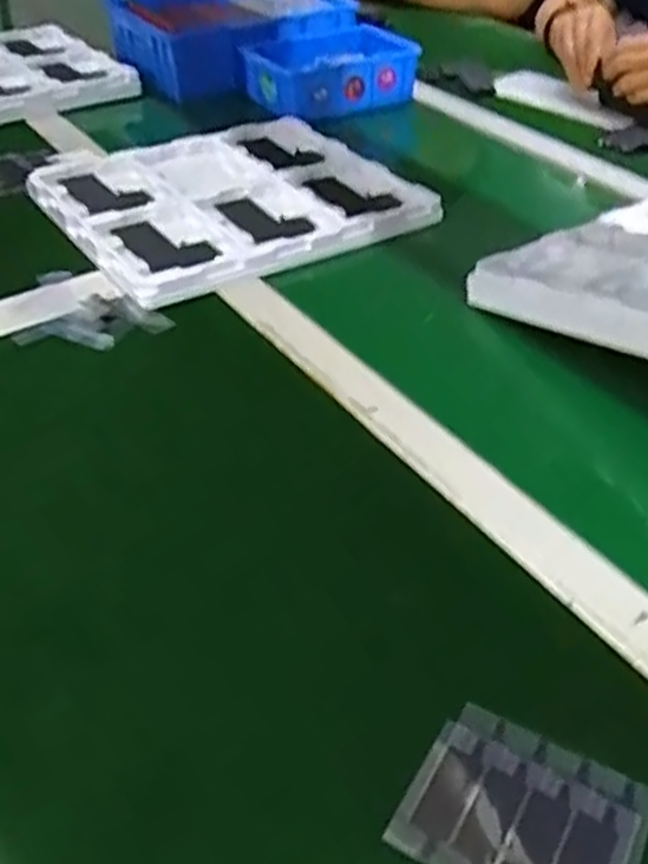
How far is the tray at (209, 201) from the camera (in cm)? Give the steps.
Edge pixels: (79, 249), (428, 188)
True span ≈ 35.7 cm
Span in the image = sqrt((428 - 79)^2 + (249 - 188)^2) = 354 px
Focal length ≈ 850 px
Distance = focal length * true span / span in the image = 850 * 35.7 / 354 = 85.7 cm
